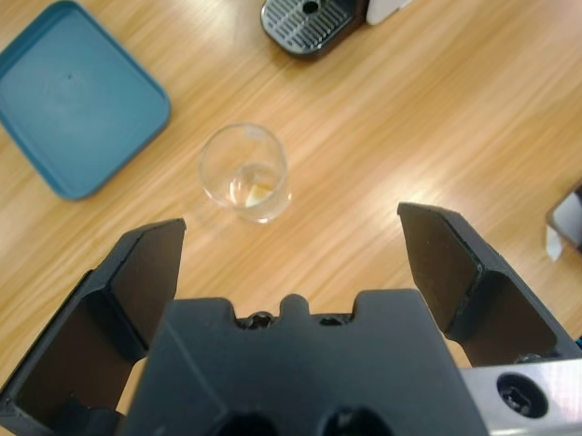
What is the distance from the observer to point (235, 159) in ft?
1.027

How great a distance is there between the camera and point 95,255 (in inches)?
12.15

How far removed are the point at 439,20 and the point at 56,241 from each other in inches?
19.63

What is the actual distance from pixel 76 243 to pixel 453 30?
485 mm

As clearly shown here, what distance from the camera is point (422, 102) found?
305 millimetres

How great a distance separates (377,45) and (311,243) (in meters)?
0.235

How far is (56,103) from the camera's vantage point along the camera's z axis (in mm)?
341

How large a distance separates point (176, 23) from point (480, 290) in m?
0.416

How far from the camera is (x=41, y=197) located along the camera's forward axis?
325mm

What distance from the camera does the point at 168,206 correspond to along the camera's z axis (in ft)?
1.021

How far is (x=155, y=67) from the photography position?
1.114ft

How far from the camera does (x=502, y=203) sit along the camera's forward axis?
0.919 feet

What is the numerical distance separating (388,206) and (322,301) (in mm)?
121

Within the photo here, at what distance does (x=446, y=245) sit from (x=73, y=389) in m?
0.108

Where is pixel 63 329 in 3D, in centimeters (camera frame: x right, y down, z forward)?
(-5.2, 2.6, 6.2)

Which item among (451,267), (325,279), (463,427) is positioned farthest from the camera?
(325,279)

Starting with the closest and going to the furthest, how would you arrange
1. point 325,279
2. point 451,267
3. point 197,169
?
1. point 451,267
2. point 325,279
3. point 197,169

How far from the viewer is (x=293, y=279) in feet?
0.940

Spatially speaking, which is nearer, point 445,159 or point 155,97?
point 445,159

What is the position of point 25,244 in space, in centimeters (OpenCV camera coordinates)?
(-30.5, 3.0, 31.8)

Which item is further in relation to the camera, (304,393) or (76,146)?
(76,146)

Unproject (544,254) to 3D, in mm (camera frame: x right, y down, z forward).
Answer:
(255, 37, 268)

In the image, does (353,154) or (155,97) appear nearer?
(353,154)
